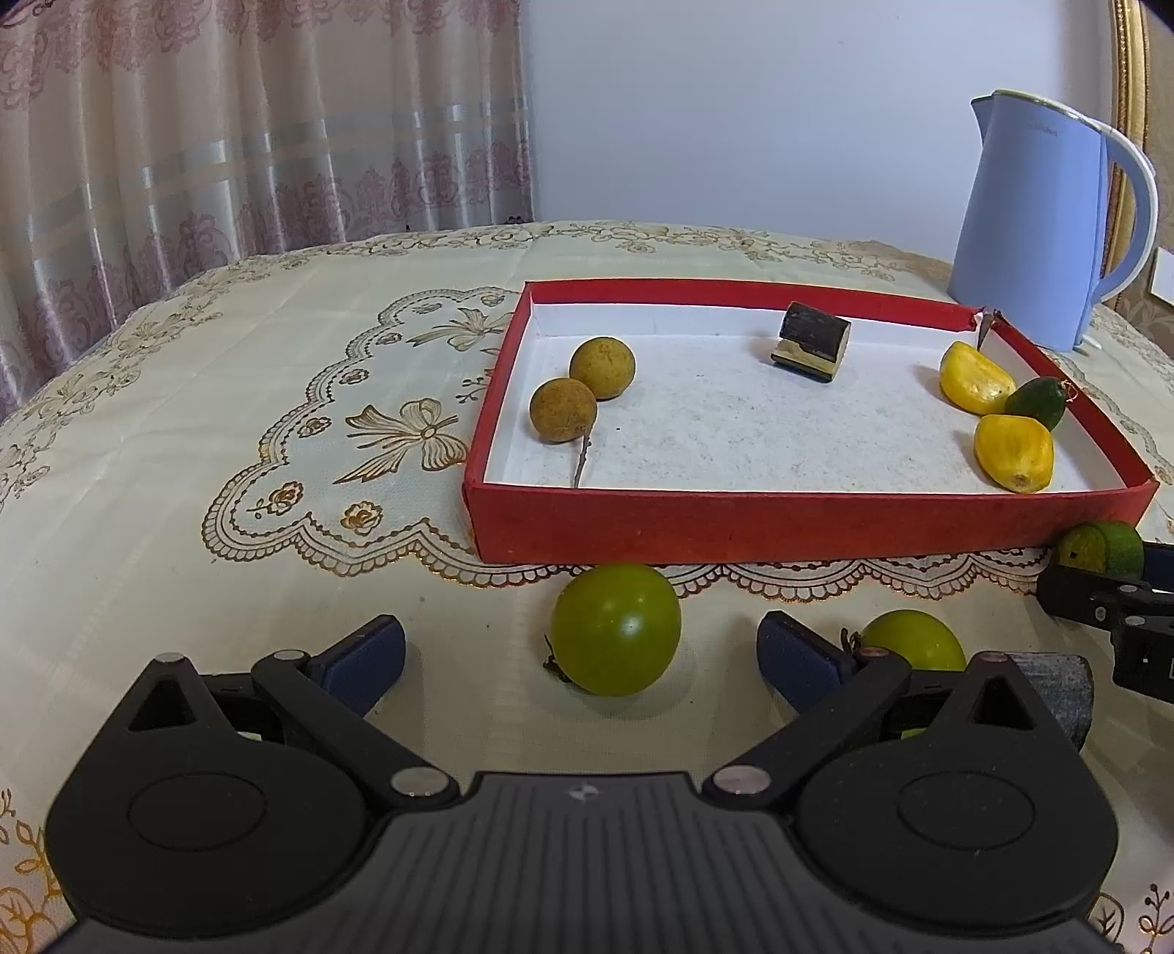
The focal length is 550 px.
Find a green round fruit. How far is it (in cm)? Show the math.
Location: (617, 617)
Edge pixels: (614, 564), (614, 696)
Size in pixels = 696 - 564 = 132 px
True size ~ 3.4 cm
Distance = focal length * true size / size in pixels = 550 * 3.4 / 132 = 14.2 cm
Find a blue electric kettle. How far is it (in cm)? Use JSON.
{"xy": [1029, 269], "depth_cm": 33.4}
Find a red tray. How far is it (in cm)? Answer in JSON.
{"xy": [723, 455], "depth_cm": 22.2}
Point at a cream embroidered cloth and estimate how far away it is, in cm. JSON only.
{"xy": [238, 481], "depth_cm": 21.9}
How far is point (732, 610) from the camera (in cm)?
16.5
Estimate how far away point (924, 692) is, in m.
0.08
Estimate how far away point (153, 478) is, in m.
0.22
